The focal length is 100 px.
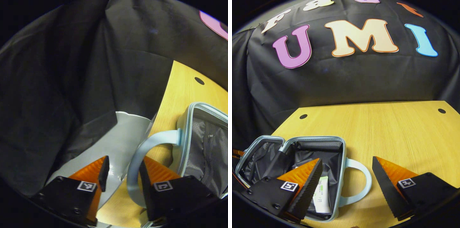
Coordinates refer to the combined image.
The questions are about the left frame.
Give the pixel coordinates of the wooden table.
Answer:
(191, 92)

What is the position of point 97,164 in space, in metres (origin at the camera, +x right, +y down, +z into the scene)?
(-0.022, 0.069, 0.109)

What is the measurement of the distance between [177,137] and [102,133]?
71.0cm

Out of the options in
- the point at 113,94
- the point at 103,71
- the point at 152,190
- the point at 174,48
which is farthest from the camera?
the point at 113,94

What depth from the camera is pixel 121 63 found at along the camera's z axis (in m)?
0.53

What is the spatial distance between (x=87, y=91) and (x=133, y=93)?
322mm

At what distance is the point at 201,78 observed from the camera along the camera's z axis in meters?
0.33

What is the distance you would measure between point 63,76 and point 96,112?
39.2 centimetres

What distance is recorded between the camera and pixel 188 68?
363 mm

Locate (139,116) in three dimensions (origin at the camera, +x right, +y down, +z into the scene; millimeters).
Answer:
(236, 21, 906)

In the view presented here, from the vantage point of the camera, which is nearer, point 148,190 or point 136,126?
point 148,190

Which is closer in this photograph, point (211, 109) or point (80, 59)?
point (211, 109)

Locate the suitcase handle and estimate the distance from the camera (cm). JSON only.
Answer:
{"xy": [143, 149], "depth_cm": 12.4}

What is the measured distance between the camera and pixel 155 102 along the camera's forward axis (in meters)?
0.72

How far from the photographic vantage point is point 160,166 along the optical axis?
0.307ft

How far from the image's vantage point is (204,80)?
32.3 centimetres

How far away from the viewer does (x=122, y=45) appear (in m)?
0.42

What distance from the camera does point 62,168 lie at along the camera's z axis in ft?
2.10

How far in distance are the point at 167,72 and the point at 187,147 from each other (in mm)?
538
